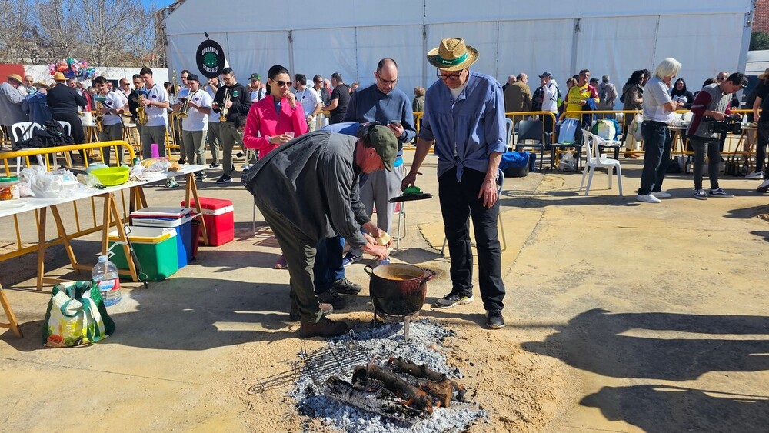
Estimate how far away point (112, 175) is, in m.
4.930
